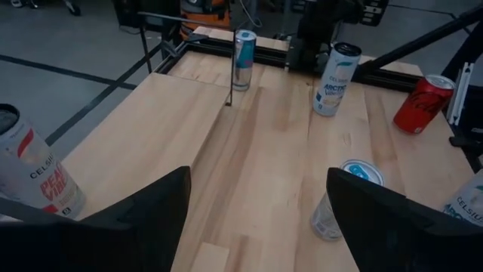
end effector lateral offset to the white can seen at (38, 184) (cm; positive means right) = -23.4
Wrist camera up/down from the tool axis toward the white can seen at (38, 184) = down
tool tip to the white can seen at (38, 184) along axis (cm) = 13.2
